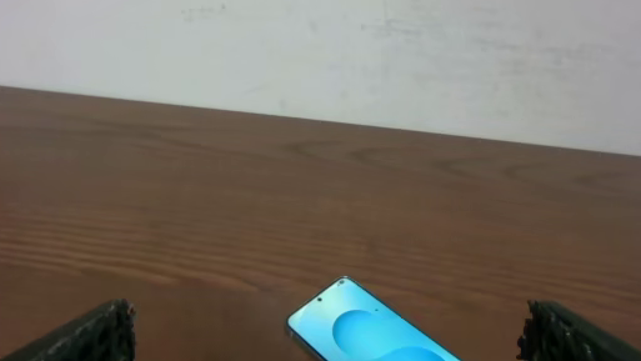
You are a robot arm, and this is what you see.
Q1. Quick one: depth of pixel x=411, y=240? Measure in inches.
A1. 15.5 in

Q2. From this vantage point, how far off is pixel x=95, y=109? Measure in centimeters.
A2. 57.3 cm

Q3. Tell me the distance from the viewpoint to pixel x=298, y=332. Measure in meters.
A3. 0.280 m

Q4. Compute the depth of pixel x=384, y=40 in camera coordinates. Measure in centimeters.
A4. 55.8 cm

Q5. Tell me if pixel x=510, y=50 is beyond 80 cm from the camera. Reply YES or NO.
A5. NO

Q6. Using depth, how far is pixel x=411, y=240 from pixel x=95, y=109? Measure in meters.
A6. 0.471 m

